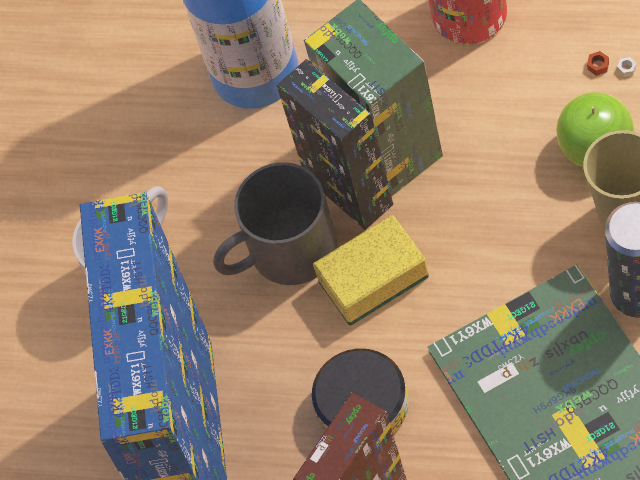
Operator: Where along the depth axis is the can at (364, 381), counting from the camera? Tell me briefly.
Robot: It's about 2.16 m away.
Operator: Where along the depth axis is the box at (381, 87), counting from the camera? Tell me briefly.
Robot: It's about 2.14 m away.
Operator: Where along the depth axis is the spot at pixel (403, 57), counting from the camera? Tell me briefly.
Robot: It's about 2.15 m away.
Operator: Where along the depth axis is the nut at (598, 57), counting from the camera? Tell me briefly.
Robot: It's about 2.32 m away.
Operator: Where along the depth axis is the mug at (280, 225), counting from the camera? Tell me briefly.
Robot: It's about 2.28 m away.
